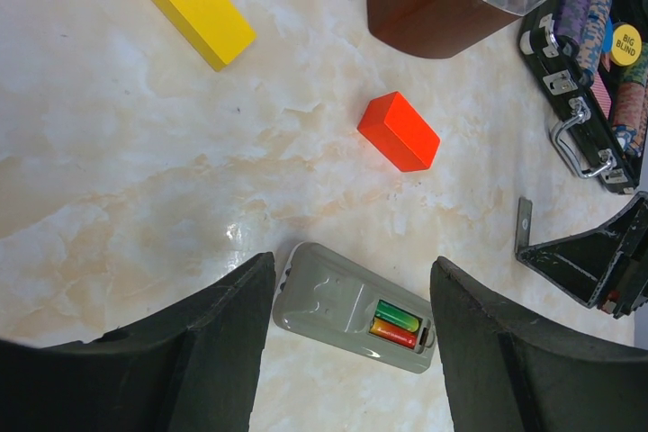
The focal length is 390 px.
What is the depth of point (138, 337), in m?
0.071
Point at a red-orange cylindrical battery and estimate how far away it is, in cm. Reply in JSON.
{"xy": [383, 328], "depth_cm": 23.9}
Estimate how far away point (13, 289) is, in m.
0.145
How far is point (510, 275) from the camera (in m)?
0.376
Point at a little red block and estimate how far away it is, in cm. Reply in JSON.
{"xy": [394, 128], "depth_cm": 24.0}
